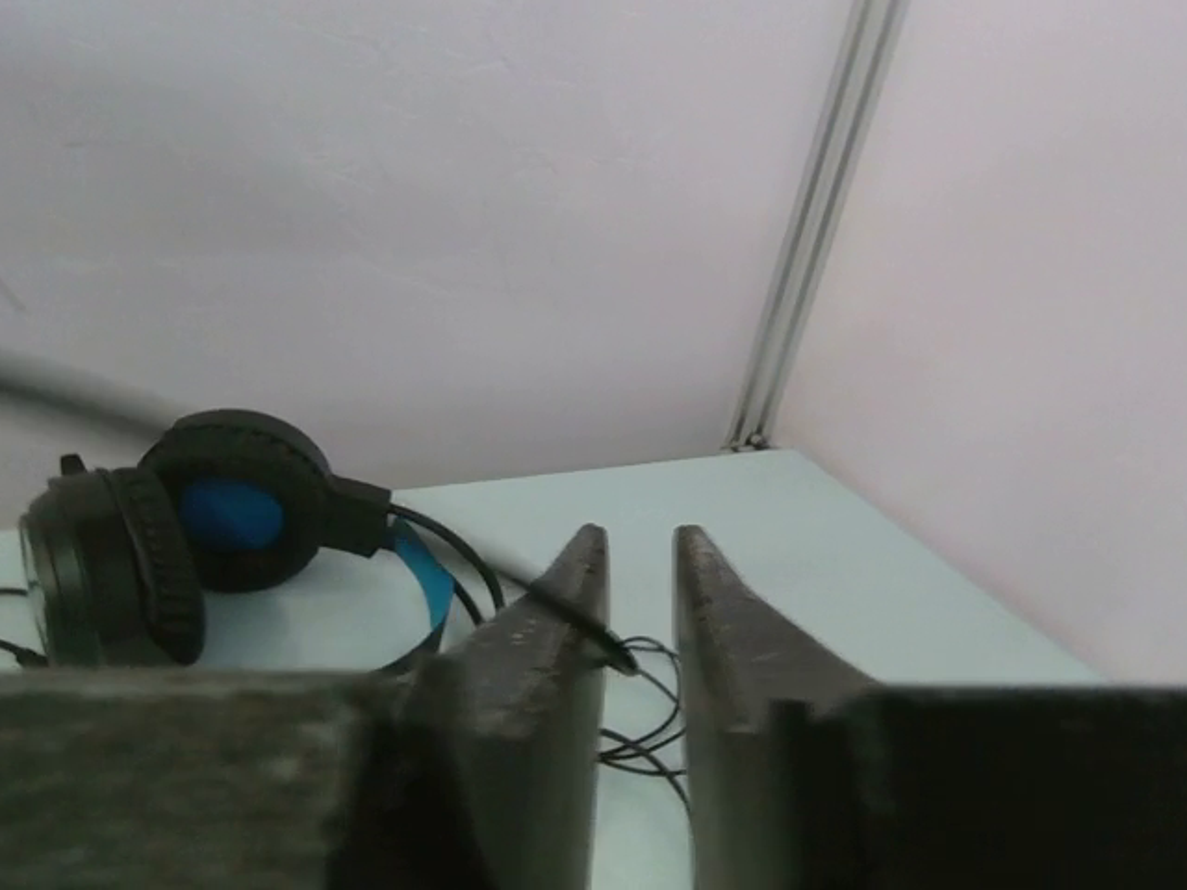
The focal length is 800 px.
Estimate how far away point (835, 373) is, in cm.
74.6
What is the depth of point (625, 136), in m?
0.61
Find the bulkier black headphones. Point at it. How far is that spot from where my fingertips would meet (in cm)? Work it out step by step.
Where the fingertips would meet: pixel (637, 542), depth ≈ 14.9 cm
Bulkier black headphones: pixel (112, 592), depth ≈ 32.7 cm
Ahead = object depth − fingertip depth = 32.7 − 14.9 = 17.8 cm
Right of the fingertips ≈ -21.8 cm
Down from the fingertips ≈ 4.3 cm
Distance = √(ahead² + right² + down²) = √(17.8² + (-21.8)² + 4.3²) = 28.5 cm
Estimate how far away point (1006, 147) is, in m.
0.59
